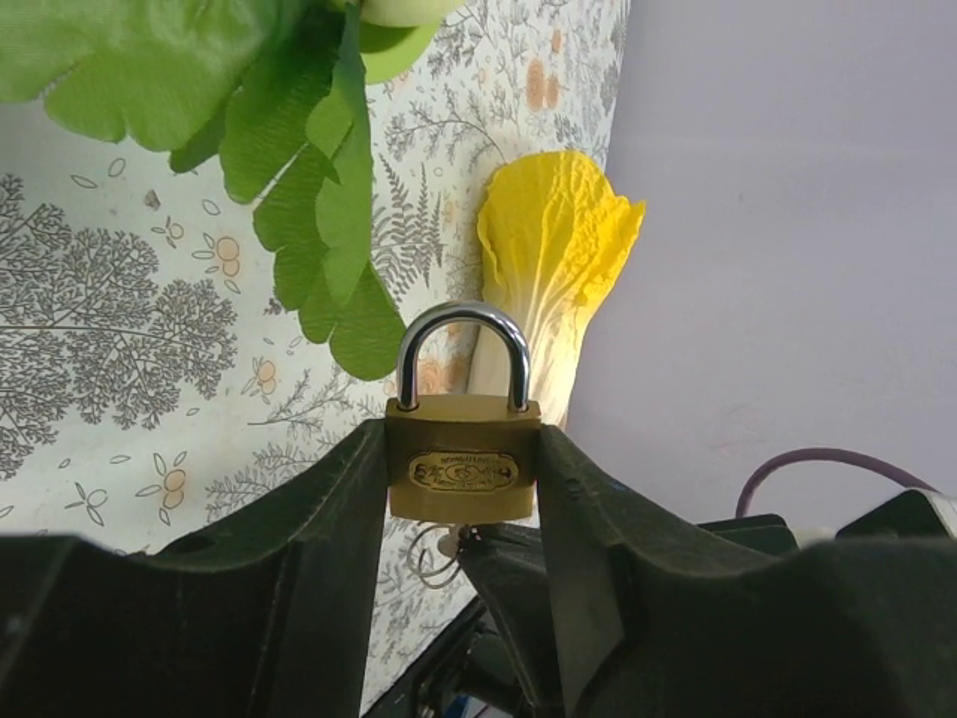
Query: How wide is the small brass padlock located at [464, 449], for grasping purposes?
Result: 3.5 cm.
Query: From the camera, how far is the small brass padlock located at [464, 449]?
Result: 13.5 cm.
